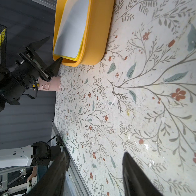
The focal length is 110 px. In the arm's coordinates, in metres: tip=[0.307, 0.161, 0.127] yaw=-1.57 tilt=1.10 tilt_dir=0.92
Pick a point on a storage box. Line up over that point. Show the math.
Storage box: pixel (96, 34)
Where the gripper would land: (165, 139)
Offset right in the picture ≈ -0.107 m
Offset up in the picture ≈ 0.193 m
Picture right, in the arm's axes = (cos(yaw), sin(yaw)) = (cos(-1.57), sin(-1.57)) = (0.001, -1.000)
Picture up, in the arm's axes = (-sin(yaw), cos(yaw)) = (1.000, 0.001)
Move = offset right · picture right + offset up · picture up = -0.107 · (0.001, -1.000) + 0.193 · (1.000, 0.001) = (0.193, 0.107) m
Target = tip + move = (0.307, 0.161) + (0.193, 0.107) = (0.500, 0.268) m
Length of the move = √(0.193² + 0.107²) = 0.221 m
Lined up already (within 0.02 m)? 0.221 ≥ 0.02, so no
